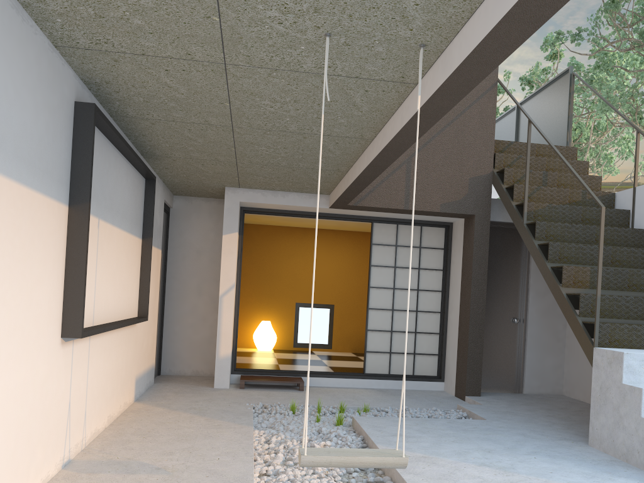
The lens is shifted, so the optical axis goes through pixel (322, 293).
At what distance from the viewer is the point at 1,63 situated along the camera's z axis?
215cm

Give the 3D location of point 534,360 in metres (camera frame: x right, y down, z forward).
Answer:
(2.48, 0.78, 6.48)

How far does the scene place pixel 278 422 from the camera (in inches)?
182

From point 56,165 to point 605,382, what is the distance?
379cm

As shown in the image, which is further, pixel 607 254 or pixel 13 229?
pixel 607 254

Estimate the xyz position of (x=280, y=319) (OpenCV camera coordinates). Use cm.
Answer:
(-70, 42, 926)

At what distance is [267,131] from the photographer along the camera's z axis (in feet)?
12.7

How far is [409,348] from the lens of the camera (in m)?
6.77

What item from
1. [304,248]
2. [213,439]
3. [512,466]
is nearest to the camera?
[512,466]

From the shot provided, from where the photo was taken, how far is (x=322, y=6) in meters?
2.17

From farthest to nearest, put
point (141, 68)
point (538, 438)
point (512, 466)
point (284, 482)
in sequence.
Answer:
point (538, 438)
point (512, 466)
point (284, 482)
point (141, 68)

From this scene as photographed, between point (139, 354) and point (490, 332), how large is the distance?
392cm

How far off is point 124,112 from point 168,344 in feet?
12.0

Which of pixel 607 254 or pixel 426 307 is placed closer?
pixel 607 254

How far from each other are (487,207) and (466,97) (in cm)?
122

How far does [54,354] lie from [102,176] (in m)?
1.24

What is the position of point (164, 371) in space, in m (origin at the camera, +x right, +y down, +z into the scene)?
(-1.91, 0.94, 6.75)

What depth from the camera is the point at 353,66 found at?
271 cm

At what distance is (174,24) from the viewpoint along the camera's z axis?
2.38 meters

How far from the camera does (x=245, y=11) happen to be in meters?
2.23

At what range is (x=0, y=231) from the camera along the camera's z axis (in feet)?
7.29

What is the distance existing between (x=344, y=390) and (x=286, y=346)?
3097 mm

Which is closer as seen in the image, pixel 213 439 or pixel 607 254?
pixel 213 439
